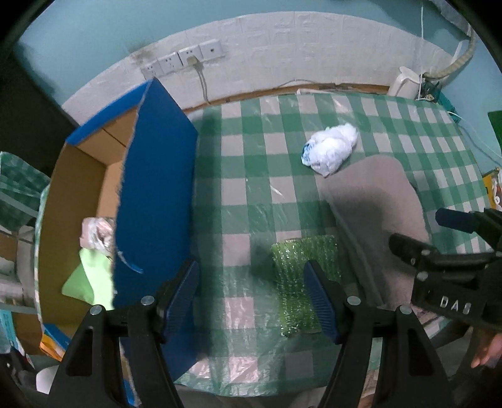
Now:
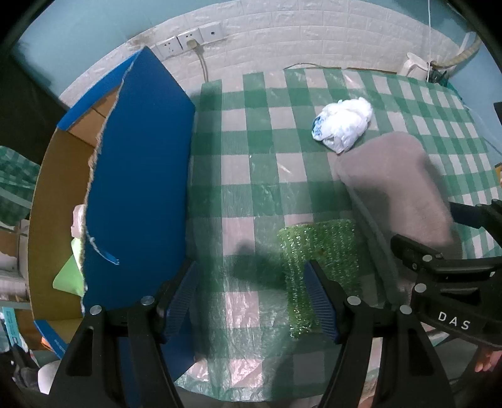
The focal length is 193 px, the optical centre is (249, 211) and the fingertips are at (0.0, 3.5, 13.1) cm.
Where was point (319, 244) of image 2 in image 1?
[305, 257]
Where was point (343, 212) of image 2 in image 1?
[327, 228]
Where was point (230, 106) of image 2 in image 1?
[229, 132]
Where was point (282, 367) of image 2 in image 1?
[275, 364]
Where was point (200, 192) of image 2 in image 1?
[203, 212]
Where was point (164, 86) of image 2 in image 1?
[171, 116]
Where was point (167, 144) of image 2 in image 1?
[175, 169]
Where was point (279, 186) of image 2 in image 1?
[272, 206]
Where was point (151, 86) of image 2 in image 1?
[161, 117]
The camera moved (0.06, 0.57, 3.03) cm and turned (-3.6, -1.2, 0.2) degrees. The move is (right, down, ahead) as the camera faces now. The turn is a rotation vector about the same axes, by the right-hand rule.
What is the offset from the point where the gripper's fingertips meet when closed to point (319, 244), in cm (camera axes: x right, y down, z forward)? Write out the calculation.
Match in image 1: (305, 257)
Lens distortion: small
Corrected for the turn = (305, 257) rotated by (3.6, 1.2, -0.2) degrees = (309, 244)
Parallax in x = 309 − 319 = -10 px
Pixels from centre = 309 − 249 = 60 px
Depth = (focal length × move right − pixels from centre × move ahead) ÷ parallax = (193 × 0.06 − 60 × 3.03) ÷ (-10) = (11.58 − 181.8) ÷ (-10) = -170.22 ÷ (-10) = 17.0 cm
Right of the camera ≈ 6.5 cm
Down from the camera ≈ 3.1 cm
Offset = (right, down, depth) − fingertips = (6.5, 3.1, 17.0) − (0.0, 3.5, 13.1) = (6.5, -0.4, 3.9) cm
Between the fingers? no
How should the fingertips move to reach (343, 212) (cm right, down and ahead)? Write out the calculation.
Match in image 1: (327, 228)
Lens distortion: too large to triangulate
Depth ≈ 18.2 cm
Right of the camera ≈ 9.7 cm
Down from the camera ≈ 0.1 cm
Offset = (right, down, depth) − fingertips = (9.7, 0.1, 18.2) − (0.0, 3.5, 13.1) = (9.7, -3.4, 5.1) cm
Between the fingers? no
